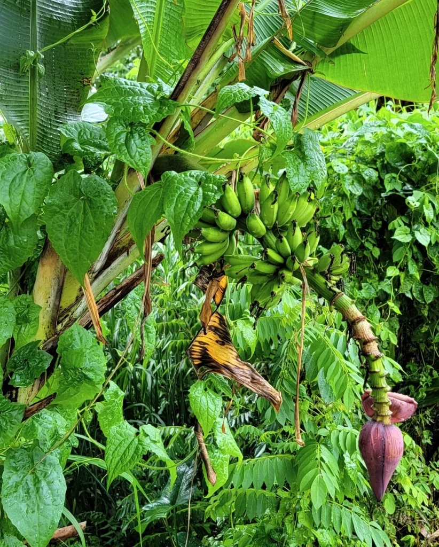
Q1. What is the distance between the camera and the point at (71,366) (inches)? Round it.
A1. Somewhere near 65 in.

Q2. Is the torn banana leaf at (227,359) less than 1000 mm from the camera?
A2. No

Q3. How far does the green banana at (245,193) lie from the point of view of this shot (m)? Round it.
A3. Looks like 1.62 m.

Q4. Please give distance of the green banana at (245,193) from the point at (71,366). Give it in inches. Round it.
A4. ~22 in

